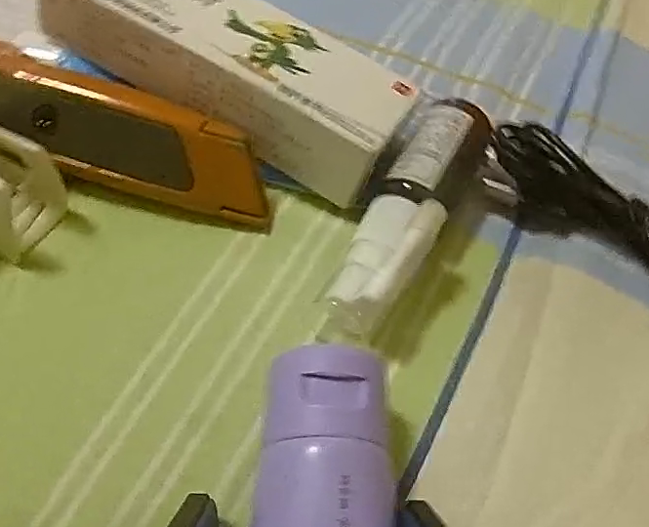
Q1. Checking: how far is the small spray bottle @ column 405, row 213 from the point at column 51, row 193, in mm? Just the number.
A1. 106

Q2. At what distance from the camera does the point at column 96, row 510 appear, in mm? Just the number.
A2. 163

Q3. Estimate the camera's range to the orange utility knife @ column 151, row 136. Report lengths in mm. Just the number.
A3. 212

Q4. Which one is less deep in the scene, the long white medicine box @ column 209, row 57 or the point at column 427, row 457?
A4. point at column 427, row 457

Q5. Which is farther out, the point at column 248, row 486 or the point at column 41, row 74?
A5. point at column 41, row 74

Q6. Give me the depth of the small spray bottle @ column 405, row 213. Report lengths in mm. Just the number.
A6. 201

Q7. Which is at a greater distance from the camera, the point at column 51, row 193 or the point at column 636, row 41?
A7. point at column 636, row 41

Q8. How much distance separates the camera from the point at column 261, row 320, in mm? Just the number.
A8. 200

